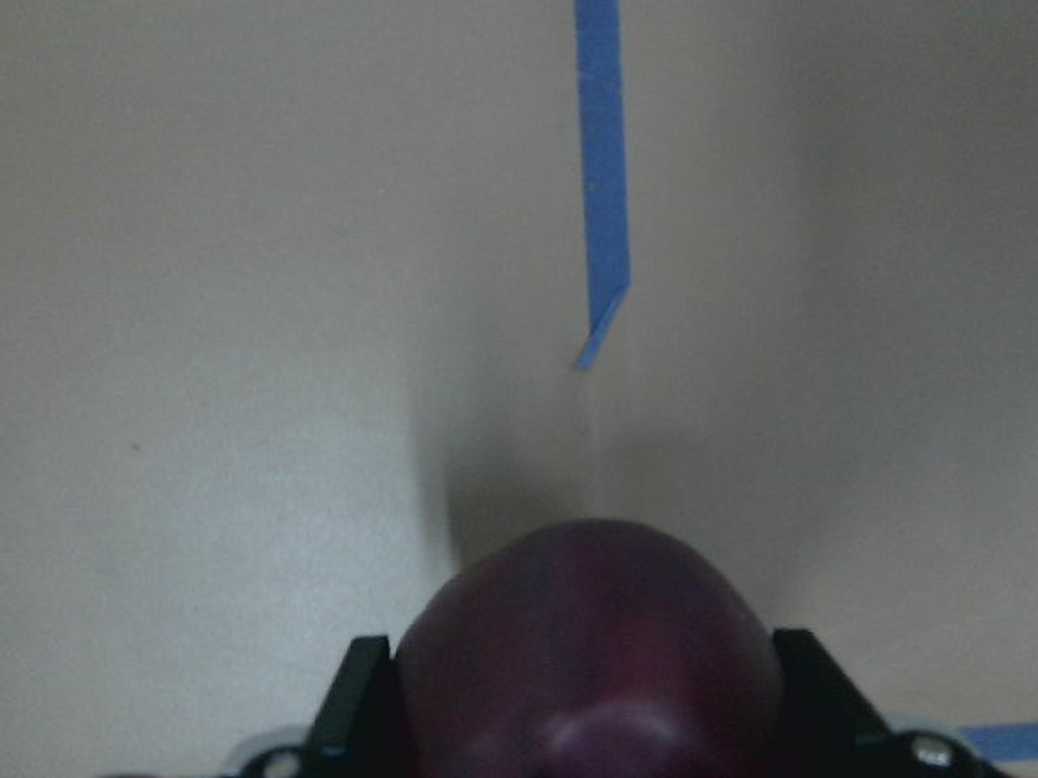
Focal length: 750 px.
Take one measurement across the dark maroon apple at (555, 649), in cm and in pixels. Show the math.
Real size ≈ 6.7 cm
Endpoints: (399, 649), (771, 649)
Apparent size = 771 − 399 = 372 px
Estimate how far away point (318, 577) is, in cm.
18.3
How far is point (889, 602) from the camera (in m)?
0.181
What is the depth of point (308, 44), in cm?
17.0
